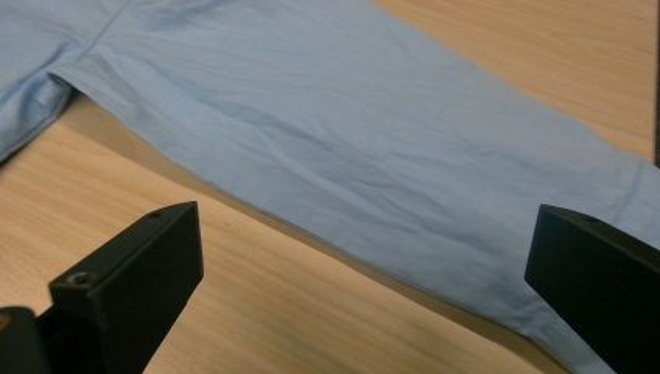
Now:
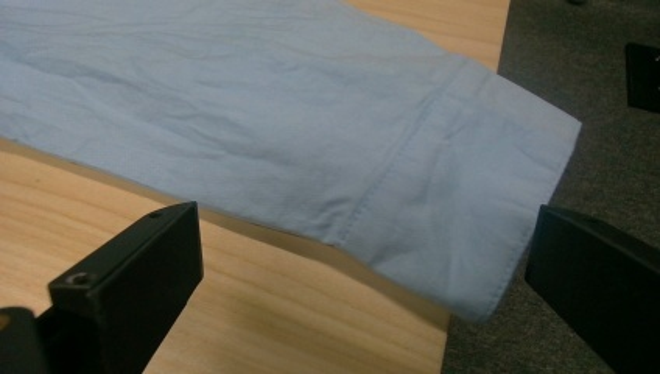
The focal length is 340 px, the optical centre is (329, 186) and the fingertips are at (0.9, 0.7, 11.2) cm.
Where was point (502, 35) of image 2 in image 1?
[652, 130]
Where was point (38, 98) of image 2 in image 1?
[222, 141]
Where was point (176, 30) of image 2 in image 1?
[352, 90]
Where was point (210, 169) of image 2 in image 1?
[408, 242]
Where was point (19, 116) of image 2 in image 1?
[208, 157]
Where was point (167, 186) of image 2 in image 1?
[360, 251]
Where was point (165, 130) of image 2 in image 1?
[355, 194]
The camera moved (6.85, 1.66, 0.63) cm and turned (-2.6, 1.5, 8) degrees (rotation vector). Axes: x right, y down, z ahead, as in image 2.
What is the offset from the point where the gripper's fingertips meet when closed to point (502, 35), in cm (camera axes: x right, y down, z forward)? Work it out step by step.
Same point in image 1: (652, 130)
Lens distortion: small
With the camera's turn undone = (652, 130) rotated by (2.6, -1.5, -8) degrees = (627, 72)
Shift in x = 627 - 502 = 125 px
Pixels from centre = 627 - 329 = 298 px
Depth = (focal length · move right - pixels from centre · move ahead) / shift = (340 · 6.85 - 298 · 0.63) / 125 = (2329 - 187.74) / 125 = 2141.26 / 125 = 17.1 cm
Right of the camera = (x - centre x) · depth / focal length = (502 - 329) · 17.1 / 340 = 8.7 cm
Down from the camera = (y - centre y) · depth / focal length = (35 - 186) · 17.1 / 340 = -7.6 cm
Offset = (right, down, depth) - fingertips = (8.7, -7.6, 17.1) - (0.9, 0.7, 11.2) = (7.8, -8.3, 5.9) cm
Between the fingers? no
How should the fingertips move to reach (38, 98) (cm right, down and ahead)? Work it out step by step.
Same point in image 1: (222, 141)
Lens distortion: small
With the camera's turn undone = (222, 141) rotated by (2.6, -1.5, -8) degrees = (205, 141)
Shift in x = 205 - 38 = 167 px
Pixels from centre = 205 - 329 = -124 px
Depth = (focal length · move right - pixels from centre · move ahead) / shift = (340 · 6.85 - (-124) · 0.63) / 167 = (2329 - (-78.12)) / 167 = 2407.12 / 167 = 14.4 cm
Right of the camera ≈ -12.5 cm
Down from the camera ≈ -3.8 cm
Offset = (right, down, depth) - fingertips = (-12.5, -3.8, 14.4) - (0.9, 0.7, 11.2) = (-13.4, -4.5, 3.2) cm
Between the fingers? no
